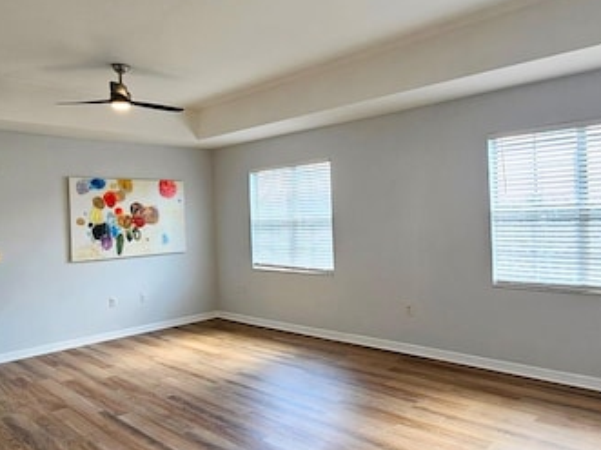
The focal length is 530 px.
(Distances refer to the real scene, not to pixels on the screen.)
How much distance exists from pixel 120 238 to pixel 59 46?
285cm

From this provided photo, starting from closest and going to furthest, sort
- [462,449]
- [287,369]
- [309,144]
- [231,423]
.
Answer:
[462,449], [231,423], [287,369], [309,144]

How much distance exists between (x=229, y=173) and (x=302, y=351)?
9.13 feet

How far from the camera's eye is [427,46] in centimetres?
398

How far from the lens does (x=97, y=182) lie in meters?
6.19

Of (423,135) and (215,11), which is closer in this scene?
(215,11)

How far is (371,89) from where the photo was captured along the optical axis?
443cm

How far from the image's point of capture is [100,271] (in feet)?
20.6

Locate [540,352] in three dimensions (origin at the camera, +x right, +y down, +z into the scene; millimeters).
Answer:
(1914, 1017, 4075)

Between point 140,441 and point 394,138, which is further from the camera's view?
point 394,138

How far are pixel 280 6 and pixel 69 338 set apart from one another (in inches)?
177

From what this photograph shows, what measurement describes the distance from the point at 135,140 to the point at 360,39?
337 centimetres

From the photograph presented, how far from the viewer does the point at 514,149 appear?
418 centimetres

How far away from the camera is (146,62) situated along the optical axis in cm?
444

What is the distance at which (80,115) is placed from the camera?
546 centimetres

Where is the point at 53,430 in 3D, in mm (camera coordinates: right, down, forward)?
(-1610, 1353, 3616)

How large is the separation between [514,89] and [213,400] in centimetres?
338

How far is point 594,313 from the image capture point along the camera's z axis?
148 inches

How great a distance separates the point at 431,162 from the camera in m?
4.75

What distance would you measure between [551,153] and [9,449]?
4.23 metres

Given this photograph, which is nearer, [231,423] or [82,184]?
[231,423]

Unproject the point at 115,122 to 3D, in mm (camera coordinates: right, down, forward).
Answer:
(-1946, -1094, 5724)

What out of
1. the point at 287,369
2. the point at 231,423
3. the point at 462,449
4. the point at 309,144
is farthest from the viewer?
the point at 309,144
